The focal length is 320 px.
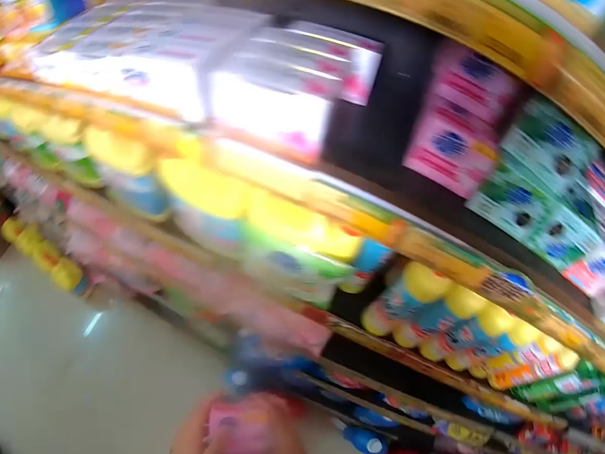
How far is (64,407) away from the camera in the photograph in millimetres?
1378

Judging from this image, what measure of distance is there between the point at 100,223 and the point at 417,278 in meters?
0.825

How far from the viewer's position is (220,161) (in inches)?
11.86

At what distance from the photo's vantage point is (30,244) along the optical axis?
1303 mm

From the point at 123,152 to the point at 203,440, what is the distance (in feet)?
1.358

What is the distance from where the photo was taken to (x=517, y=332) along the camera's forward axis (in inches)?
13.72

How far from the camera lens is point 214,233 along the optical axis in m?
0.466

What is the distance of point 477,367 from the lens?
484 mm

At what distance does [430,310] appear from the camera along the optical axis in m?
0.389

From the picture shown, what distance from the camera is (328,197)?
28.4 cm

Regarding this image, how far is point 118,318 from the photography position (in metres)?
1.504

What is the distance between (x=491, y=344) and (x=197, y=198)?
18.22 inches

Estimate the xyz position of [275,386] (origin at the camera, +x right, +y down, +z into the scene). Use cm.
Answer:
(-9.0, 61.0, 113.2)

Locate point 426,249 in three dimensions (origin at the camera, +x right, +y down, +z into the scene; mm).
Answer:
(112, 18, 276)

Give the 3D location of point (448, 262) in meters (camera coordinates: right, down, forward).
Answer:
(0.135, 0.029, 0.274)

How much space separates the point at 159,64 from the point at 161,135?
0.260 feet
